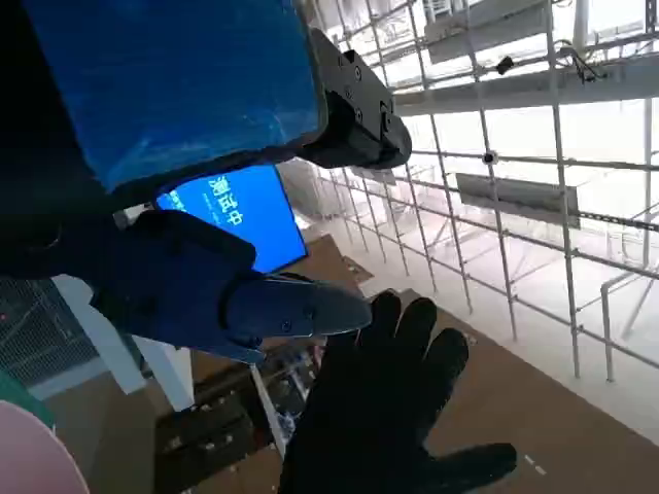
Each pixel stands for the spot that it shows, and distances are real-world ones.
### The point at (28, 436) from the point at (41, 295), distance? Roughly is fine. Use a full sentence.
The segment joining the point at (28, 436) and the point at (41, 295) has a length of 40 in.

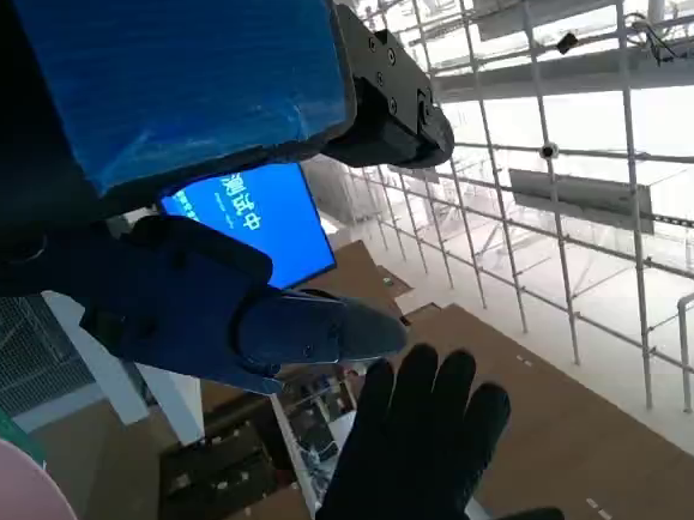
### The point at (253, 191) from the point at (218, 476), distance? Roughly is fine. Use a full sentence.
The segment joining the point at (253, 191) and the point at (218, 476) has a length of 86 in.

